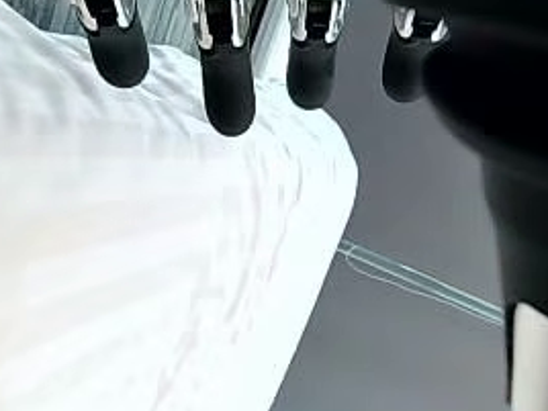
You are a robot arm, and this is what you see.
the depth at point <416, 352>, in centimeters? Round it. Maybe 132 centimeters.
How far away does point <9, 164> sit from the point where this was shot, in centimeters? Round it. 26 centimeters, roughly.
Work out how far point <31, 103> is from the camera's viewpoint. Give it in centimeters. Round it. The camera is 27 centimeters from point <31, 103>.
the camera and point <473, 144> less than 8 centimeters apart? Yes
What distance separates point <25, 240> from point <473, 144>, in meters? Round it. I get 0.24 meters.
